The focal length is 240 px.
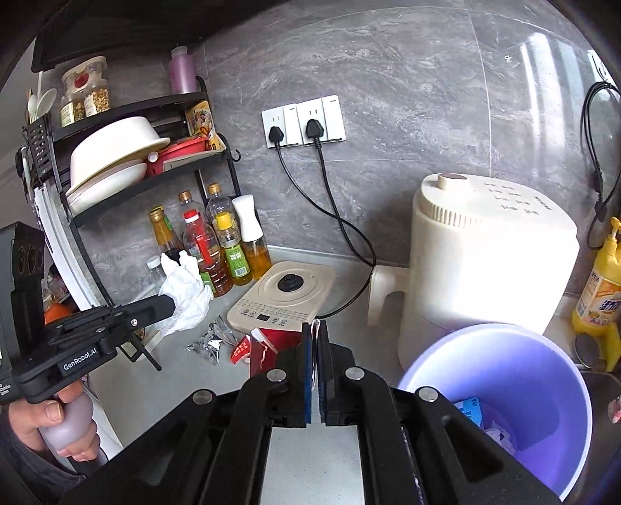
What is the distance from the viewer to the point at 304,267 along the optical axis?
1.798ft

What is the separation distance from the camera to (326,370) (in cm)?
8.3

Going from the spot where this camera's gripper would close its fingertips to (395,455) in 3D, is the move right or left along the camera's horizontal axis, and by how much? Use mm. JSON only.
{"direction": "right", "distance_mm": 20}

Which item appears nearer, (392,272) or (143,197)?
(392,272)

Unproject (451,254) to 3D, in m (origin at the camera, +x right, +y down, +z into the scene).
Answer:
(0.119, -0.010, 0.175)

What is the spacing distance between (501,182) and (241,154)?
493mm

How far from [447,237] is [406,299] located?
121mm

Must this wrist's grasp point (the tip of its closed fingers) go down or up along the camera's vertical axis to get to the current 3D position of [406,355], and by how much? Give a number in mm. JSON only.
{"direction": "down", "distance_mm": 84}

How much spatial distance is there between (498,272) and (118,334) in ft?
0.96

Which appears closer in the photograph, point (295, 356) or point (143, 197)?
point (295, 356)

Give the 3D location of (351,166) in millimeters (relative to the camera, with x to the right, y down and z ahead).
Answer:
(76, -181, 405)

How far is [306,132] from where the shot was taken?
1.256ft

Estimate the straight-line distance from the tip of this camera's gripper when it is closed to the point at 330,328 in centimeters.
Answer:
29.5

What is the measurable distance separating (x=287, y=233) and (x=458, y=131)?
1.417ft

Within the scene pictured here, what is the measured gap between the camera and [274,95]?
0.39 metres

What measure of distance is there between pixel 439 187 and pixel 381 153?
0.18 metres

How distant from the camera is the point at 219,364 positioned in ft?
1.23

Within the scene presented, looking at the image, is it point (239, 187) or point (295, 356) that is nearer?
point (295, 356)

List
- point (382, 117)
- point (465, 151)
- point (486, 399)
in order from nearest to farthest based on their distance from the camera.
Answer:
point (486, 399)
point (465, 151)
point (382, 117)

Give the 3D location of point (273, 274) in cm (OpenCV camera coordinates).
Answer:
(-8.4, 1.8, 54.7)

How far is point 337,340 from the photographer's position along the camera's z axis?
15.29 inches

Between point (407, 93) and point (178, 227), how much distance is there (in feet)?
2.03

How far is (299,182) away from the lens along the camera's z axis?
1.558ft

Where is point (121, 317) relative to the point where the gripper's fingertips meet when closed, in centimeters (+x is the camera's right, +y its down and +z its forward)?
(-14.2, 0.2, 0.5)

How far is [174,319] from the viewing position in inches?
7.91

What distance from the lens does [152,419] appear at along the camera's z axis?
10.74 inches

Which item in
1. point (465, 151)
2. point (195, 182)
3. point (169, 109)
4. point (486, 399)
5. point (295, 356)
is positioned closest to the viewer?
point (295, 356)
